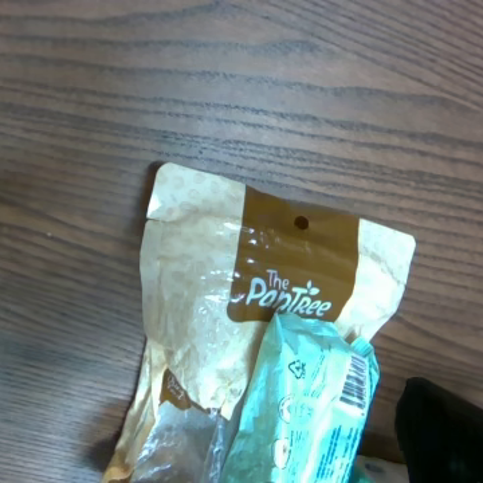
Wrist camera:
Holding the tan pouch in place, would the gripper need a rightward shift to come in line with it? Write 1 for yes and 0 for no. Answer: 1
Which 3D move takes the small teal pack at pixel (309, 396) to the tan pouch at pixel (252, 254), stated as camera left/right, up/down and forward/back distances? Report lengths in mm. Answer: left by 26, then up by 65, then forward by 1
